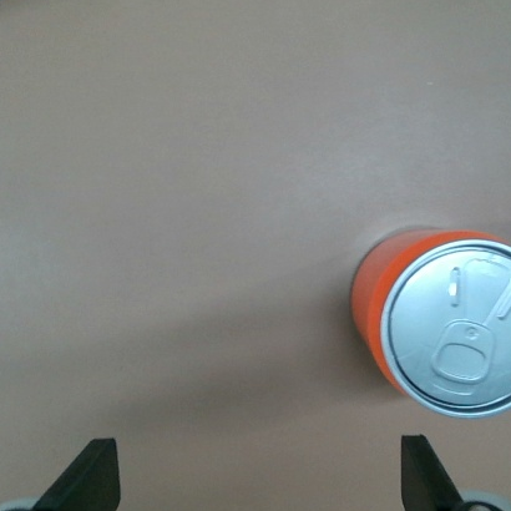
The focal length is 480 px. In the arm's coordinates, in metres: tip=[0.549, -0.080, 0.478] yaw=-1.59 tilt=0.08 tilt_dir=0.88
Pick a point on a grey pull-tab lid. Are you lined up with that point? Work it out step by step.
Grey pull-tab lid: at (470, 329)
Where the gripper would land: (304, 289)
Error right in the picture ≈ 0.157 m
Error up in the picture ≈ -0.016 m
Picture right, in the arm's axes = (cos(yaw), sin(yaw)) = (cos(-1.59), sin(-1.59)) = (-0.019, -1.000)
Picture up, in the arm's axes = (-sin(yaw), cos(yaw)) = (1.000, -0.019)
Move = error right × picture right + error up × picture up = 0.157 × (-0.019, -1.000) + (-0.016) × (1.000, -0.019) = (-0.019, -0.157) m
Goal = tip + move = (0.549, -0.080) + (-0.019, -0.157) = (0.530, -0.237) m
Distance to move = √((-0.019)² + (-0.157)²) = 0.158 m
Lined up (within 0.02 m)? 0.158 ≥ 0.02, so no
